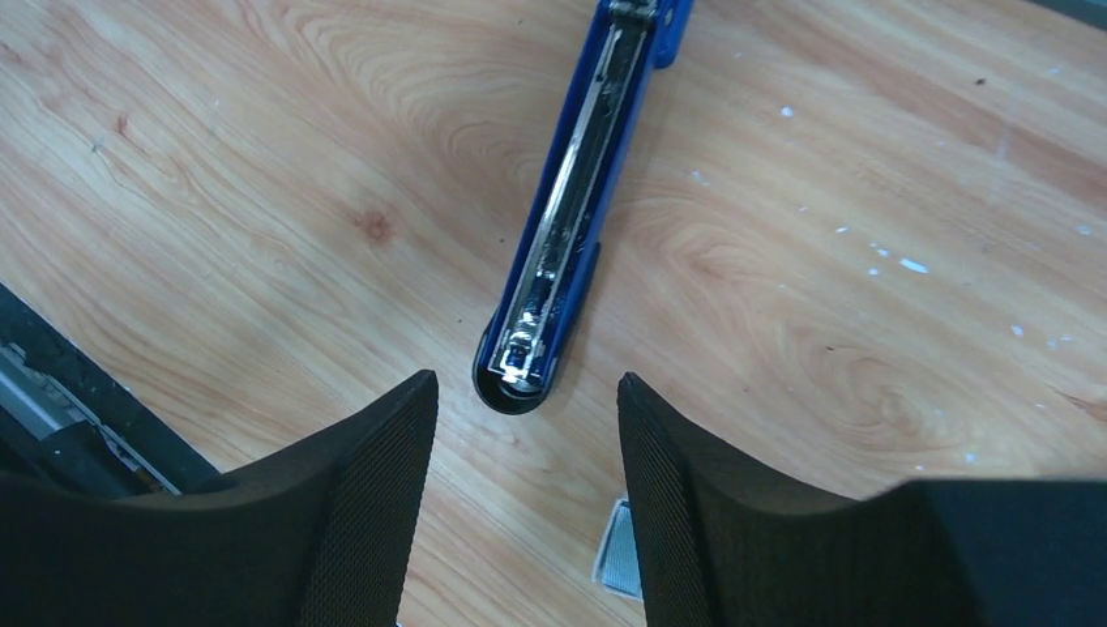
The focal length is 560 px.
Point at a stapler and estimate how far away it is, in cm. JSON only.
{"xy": [632, 45], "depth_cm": 17.8}
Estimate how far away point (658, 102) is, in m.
0.212
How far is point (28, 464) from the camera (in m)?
0.226
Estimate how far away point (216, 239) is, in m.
0.233
